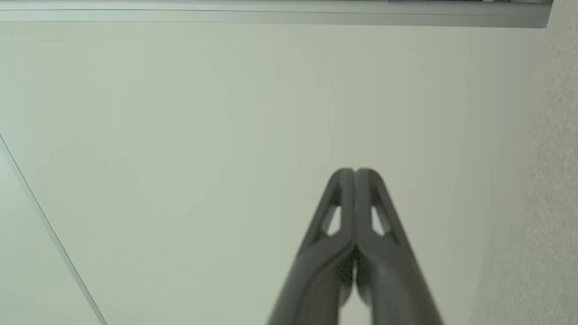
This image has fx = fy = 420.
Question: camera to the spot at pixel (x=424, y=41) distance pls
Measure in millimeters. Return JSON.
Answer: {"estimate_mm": 636}

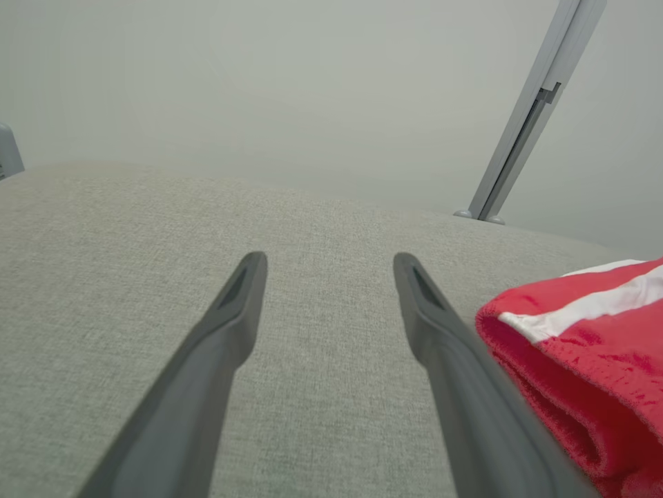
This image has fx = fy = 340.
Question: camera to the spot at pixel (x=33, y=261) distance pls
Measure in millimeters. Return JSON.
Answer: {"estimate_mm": 227}

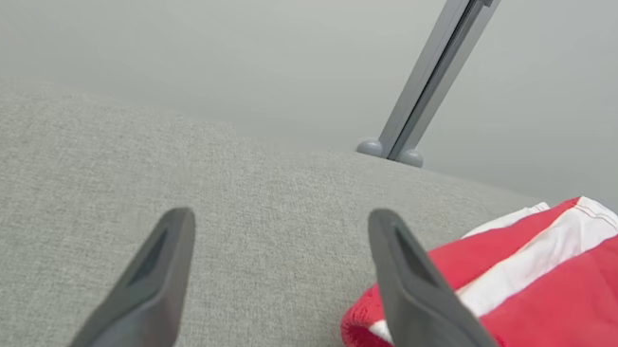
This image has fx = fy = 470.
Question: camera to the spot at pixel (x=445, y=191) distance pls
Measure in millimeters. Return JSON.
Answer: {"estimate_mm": 397}

